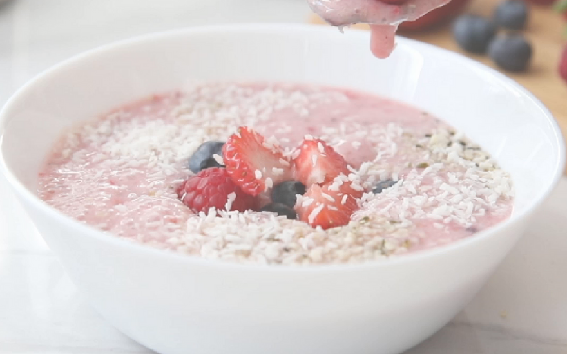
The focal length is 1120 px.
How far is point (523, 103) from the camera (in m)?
0.309
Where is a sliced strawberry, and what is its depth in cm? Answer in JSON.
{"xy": [254, 161], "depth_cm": 29.3}
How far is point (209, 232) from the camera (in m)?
0.265
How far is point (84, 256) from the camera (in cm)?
24.9
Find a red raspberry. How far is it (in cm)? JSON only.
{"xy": [213, 192], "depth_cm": 28.4}
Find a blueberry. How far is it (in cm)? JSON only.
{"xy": [473, 33], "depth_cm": 44.0}
